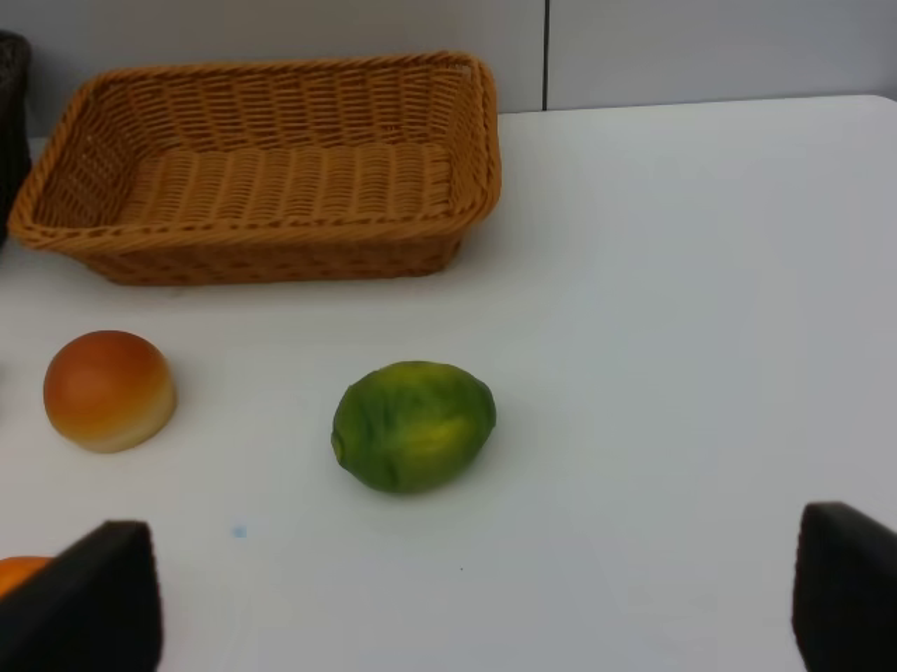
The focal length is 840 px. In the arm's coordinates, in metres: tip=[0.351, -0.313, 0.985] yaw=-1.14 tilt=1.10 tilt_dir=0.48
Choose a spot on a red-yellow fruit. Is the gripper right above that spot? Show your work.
Red-yellow fruit: pixel (108, 389)
Where the gripper would land: below the image
Gap right in the image ≈ -0.197 m
Gap up in the image ≈ 0.213 m
Image right, in the arm's axes = (cos(yaw), sin(yaw)) = (cos(-1.14), sin(-1.14)) = (0.418, -0.909)
Image up, in the arm's axes = (-sin(yaw), cos(yaw)) = (0.909, 0.418)
Move = gap right × image right + gap up × image up = -0.197 × (0.418, -0.909) + 0.213 × (0.909, 0.418) = (0.111, 0.268) m
Goal = tip + move = (0.351, -0.313) + (0.111, 0.268) = (0.462, -0.045) m
Distance to move = √(0.111² + 0.268²) = 0.290 m
Lined up (within 0.02 m)? 0.290 ≥ 0.02, so no
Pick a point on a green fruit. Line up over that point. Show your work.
Green fruit: pixel (414, 426)
Where the gripper would land: below the image
Gap right in the image ≈ -0.038 m
Gap up in the image ≈ 0.175 m
Image right, in the arm's axes = (cos(yaw), sin(yaw)) = (cos(-1.14), sin(-1.14)) = (0.418, -0.909)
Image up, in the arm's axes = (-sin(yaw), cos(yaw)) = (0.909, 0.418)
Move = gap right × image right + gap up × image up = -0.038 × (0.418, -0.909) + 0.175 × (0.909, 0.418) = (0.143, 0.108) m
Goal = tip + move = (0.351, -0.313) + (0.143, 0.108) = (0.494, -0.205) m
Distance to move = √(0.143² + 0.108²) = 0.179 m
Lined up before moving (within 0.02 m)? 0.179 ≥ 0.02, so no
